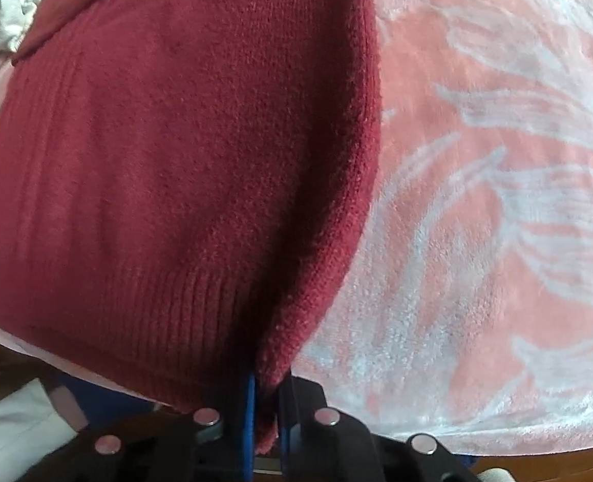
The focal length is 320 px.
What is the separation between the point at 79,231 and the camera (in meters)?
0.15

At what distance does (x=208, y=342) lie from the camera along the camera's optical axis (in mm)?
118

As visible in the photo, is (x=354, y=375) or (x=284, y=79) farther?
(x=284, y=79)

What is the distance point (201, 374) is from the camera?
0.12m

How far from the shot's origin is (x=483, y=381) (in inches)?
3.71

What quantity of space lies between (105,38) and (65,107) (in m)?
0.07

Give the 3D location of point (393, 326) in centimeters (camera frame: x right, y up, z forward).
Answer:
(3.6, -3.0, 10.9)

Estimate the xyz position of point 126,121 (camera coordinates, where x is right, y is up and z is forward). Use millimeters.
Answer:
(-98, 74, 158)

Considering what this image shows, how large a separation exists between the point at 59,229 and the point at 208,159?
11.6 centimetres

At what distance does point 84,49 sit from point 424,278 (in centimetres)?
30.0

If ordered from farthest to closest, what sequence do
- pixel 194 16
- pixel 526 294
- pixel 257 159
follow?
pixel 194 16, pixel 257 159, pixel 526 294

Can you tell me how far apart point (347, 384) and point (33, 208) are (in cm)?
22.8

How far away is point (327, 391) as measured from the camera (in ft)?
0.36

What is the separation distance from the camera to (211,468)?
0.05m

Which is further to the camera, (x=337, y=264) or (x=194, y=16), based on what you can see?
(x=194, y=16)

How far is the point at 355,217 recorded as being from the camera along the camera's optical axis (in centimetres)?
11.2

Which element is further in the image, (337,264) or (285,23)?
(285,23)

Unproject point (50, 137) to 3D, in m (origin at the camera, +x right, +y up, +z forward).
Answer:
(-0.181, 0.087, 0.176)

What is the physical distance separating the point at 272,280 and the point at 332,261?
0.02 metres

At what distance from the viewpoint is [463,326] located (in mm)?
100

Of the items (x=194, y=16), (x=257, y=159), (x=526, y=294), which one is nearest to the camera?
(x=526, y=294)

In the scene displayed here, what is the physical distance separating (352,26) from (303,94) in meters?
0.04

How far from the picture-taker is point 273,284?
115mm
